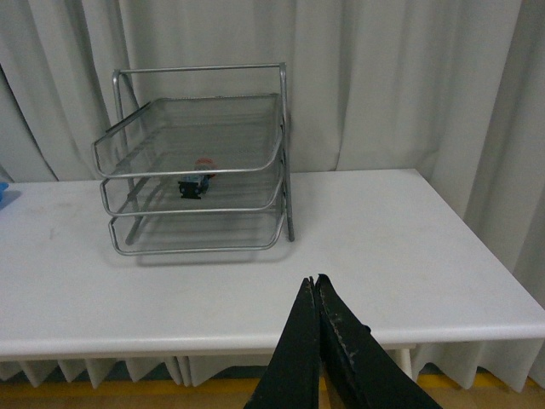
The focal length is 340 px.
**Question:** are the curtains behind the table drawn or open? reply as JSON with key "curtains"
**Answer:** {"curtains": "drawn"}

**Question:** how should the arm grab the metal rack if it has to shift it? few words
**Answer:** By the frame, not the mesh; keep it level.

**Question:** Is the distance from the camera to the point at pixel (197, 181) smaller than the distance from the camera to pixel (510, 308)?
**Answer:** no

**Question:** Please compute the straight-line distance between pixel (121, 108) and the point at pixel (197, 181). Measure in cm. A rough figure will do.
**Answer:** 20

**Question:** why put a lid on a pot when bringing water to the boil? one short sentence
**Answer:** The lid traps heat and steam, so the water boils sooner and uses less energy.

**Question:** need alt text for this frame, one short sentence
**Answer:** A wire rack with mesh shelves stands on a white table in front of pale curtains, with dark gripper fingers at the bottom edge.

